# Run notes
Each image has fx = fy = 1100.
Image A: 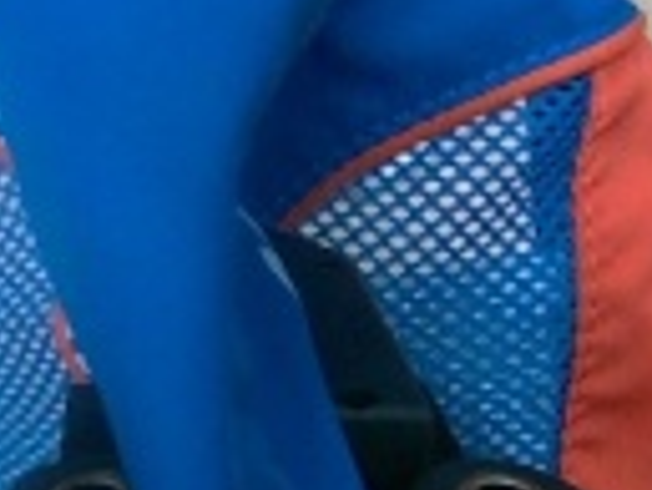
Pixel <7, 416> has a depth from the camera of 114 millimeters.
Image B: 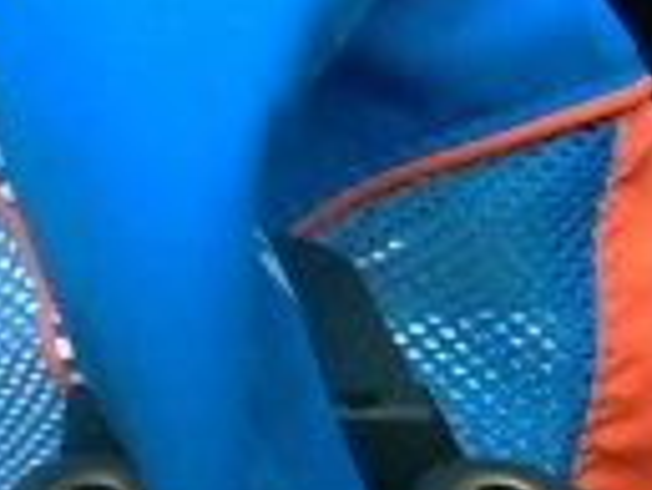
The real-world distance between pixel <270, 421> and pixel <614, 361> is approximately 63 millimeters.
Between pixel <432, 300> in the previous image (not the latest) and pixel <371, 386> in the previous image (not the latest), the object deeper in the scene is pixel <432, 300> in the previous image (not the latest).
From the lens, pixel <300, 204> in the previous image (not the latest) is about 126 millimeters away.
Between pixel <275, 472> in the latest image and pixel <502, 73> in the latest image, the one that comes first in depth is pixel <275, 472> in the latest image.
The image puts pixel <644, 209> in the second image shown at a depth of 135 millimeters.
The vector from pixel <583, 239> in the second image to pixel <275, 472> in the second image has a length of 68 millimeters.
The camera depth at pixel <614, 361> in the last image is 127 millimeters.
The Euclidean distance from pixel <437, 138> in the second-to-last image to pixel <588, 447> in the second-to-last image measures 37 millimeters.
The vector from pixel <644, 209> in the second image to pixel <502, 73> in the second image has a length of 23 millimeters.
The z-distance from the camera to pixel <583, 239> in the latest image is 131 millimeters.
